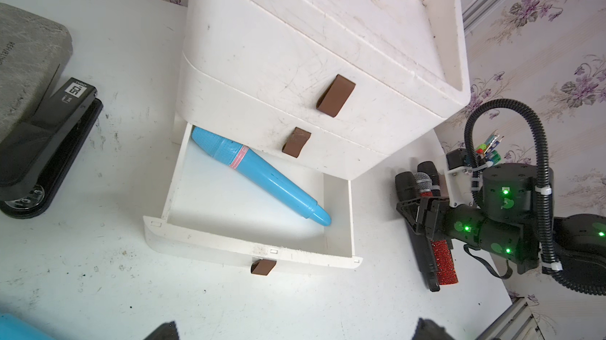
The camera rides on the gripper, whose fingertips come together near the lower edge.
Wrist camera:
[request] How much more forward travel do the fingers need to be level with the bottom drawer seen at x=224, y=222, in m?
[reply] 0.224
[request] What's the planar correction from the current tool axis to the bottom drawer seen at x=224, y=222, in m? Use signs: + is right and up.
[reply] [-0.103, -0.095]
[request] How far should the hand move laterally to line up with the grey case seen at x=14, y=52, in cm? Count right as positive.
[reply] -30.1
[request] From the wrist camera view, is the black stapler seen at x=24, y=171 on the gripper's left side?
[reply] yep
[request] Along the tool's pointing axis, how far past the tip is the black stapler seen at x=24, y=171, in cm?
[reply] 13.7
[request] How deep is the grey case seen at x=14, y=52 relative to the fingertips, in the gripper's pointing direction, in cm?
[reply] 23.3
